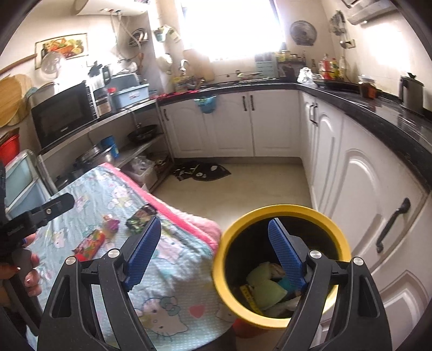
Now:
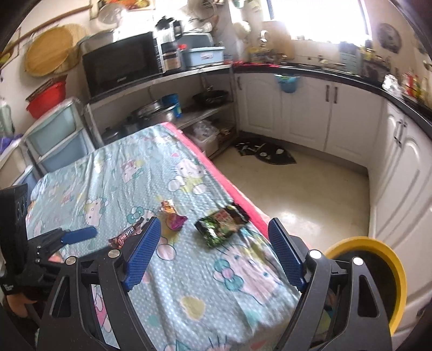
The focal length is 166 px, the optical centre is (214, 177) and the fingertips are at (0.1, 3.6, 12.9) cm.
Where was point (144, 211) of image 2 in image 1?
[93, 227]
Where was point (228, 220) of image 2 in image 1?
[145, 215]
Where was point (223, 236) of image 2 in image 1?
[142, 225]
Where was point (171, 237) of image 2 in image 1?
[112, 237]
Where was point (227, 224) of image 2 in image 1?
[144, 218]
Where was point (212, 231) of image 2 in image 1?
[136, 225]
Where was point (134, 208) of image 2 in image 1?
[87, 227]
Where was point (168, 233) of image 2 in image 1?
[110, 235]
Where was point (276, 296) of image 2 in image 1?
[181, 255]
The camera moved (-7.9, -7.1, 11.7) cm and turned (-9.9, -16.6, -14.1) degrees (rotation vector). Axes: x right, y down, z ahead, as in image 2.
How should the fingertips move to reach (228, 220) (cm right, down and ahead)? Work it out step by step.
In image 1: (145, 215)
Lens distortion: small
Corrected for the turn = (145, 215) rotated by (9.9, 16.6, 14.1) degrees = (194, 173)
Shift in y = 173 - 220 = -47 px
Pixels from centre = 173 - 177 = -4 px
Depth = (focal length * move down - pixels from centre * move ahead) / shift = (166 * (-7.1) - (-4) * 11.7) / (-47) = (-1178.6 - (-46.8)) / (-47) = -1131.8 / (-47) = 24.1 cm
Right of the camera ≈ 2.1 cm
Down from the camera ≈ 6.5 cm
From the fingertips = (right, down, depth) - fingertips = (2.1, 6.5, 24.1) - (0.1, 3.6, 12.9) = (2.0, 2.9, 11.2) cm
Between the fingers? no
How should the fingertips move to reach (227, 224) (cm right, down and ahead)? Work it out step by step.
In image 1: (144, 218)
Lens distortion: small
Corrected for the turn = (144, 218) rotated by (9.9, 16.6, 14.1) degrees = (193, 176)
Shift in y = 176 - 224 = -48 px
Pixels from centre = 176 - 177 = -1 px
Depth = (focal length * move down - pixels from centre * move ahead) / shift = (166 * (-7.1) - (-1) * 11.7) / (-48) = (-1178.6 - (-11.7)) / (-48) = -1166.9 / (-48) = 24.3 cm
Right of the camera ≈ 2.0 cm
Down from the camera ≈ 7.1 cm
From the fingertips = (right, down, depth) - fingertips = (2.0, 7.1, 24.3) - (0.1, 3.6, 12.9) = (1.9, 3.5, 11.4) cm
Between the fingers? no
